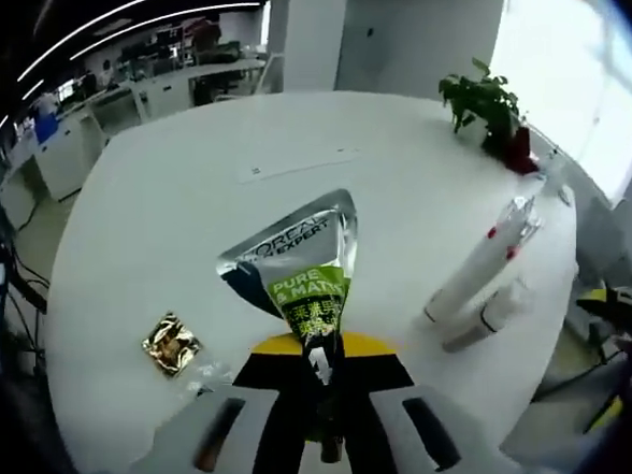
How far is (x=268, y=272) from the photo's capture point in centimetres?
12.2

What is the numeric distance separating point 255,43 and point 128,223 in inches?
214.04

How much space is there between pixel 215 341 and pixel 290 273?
0.544 feet

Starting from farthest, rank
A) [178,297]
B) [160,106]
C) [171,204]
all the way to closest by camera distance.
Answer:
[160,106] > [171,204] > [178,297]

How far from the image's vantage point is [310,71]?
223.1cm

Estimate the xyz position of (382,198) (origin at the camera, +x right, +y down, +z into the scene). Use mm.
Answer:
(119, -69, 394)

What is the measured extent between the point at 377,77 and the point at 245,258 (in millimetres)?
3379

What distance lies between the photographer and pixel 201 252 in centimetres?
28.7

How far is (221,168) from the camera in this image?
419 mm

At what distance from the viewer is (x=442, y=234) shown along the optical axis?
0.347 m

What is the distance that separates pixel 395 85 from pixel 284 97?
7.908 ft

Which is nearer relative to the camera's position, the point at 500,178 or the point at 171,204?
the point at 171,204

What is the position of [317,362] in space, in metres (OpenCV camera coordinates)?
(0.000, 0.056, 0.090)

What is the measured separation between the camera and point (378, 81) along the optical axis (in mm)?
2532

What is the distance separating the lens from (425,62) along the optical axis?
1842mm

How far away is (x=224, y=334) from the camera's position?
220 mm

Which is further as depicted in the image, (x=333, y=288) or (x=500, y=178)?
(x=500, y=178)

